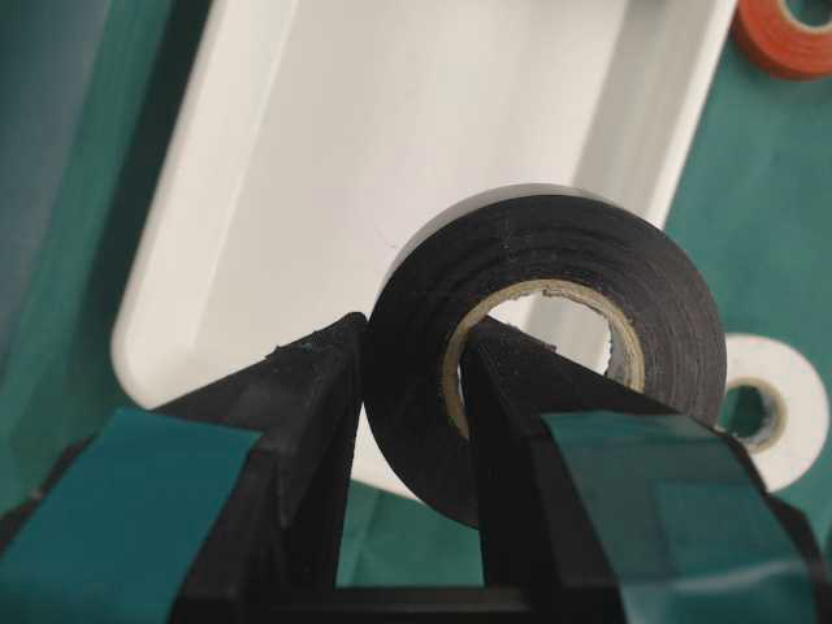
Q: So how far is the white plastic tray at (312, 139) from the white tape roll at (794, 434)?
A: 273 mm
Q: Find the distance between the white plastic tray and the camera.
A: 413 mm
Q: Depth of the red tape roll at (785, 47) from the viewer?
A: 385 mm
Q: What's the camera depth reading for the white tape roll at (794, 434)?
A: 392 mm
